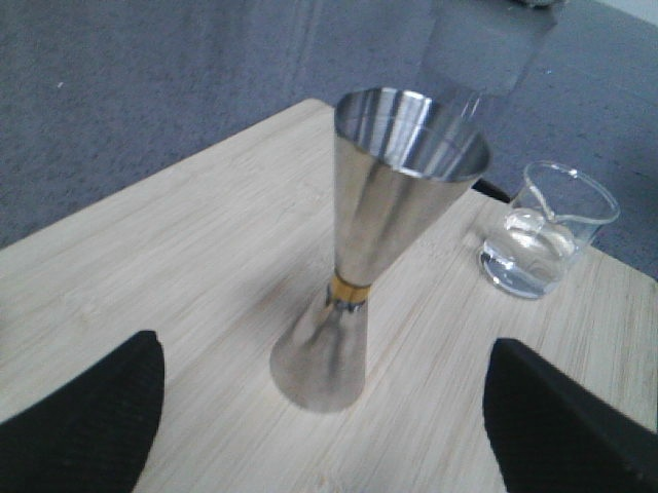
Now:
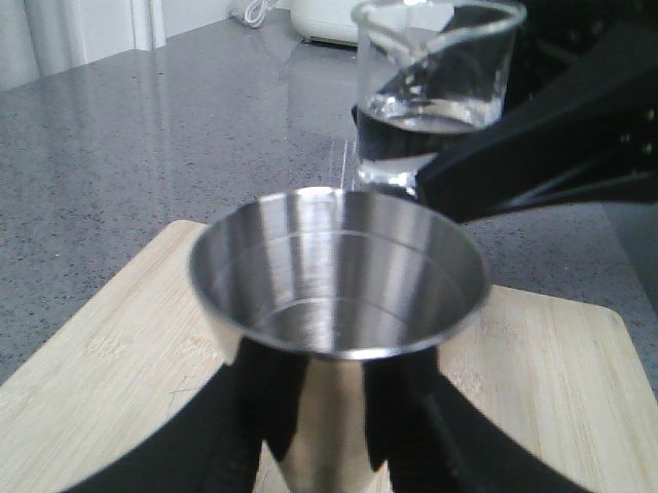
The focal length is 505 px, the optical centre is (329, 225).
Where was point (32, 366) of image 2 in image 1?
[195, 160]
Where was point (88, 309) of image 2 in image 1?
[237, 138]
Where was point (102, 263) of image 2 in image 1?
[248, 114]
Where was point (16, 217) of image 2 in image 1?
[192, 61]
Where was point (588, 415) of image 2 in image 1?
[593, 337]
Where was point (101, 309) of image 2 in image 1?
[245, 141]
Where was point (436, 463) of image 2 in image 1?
on the gripper
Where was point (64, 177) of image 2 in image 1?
[231, 42]
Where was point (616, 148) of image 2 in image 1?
out of view
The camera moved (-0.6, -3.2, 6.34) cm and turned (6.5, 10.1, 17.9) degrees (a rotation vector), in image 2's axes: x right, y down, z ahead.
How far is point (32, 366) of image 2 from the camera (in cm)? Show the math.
Same point in image 1: (195, 160)
Lens distortion: small
Corrected for the turn = (195, 160) rotated by (-6.5, -10.1, -17.9) degrees = (90, 276)
Disparity in y = 276 - 366 = -90 px
Pixels from centre = 276 - 225 = 51 px
Depth = (focal length · move down - pixels from centre · move ahead) / disparity = (505 · (-3.2) - 51 · 6.34) / (-90) = (-1616 - 323.34) / (-90) = -1939.34 / (-90) = 21.5 cm
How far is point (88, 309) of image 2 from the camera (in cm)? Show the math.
Same point in image 1: (237, 138)
Lens distortion: small
Corrected for the turn = (237, 138) rotated by (-6.5, -10.1, -17.9) degrees = (129, 240)
Disparity in y = 240 - 309 = -69 px
Pixels from centre = 240 - 225 = 15 px
Depth = (focal length · move down - pixels from centre · move ahead) / disparity = (505 · (-3.2) - 15 · 6.34) / (-69) = (-1616 - 95.1) / (-69) = -1711.1 / (-69) = 24.8 cm
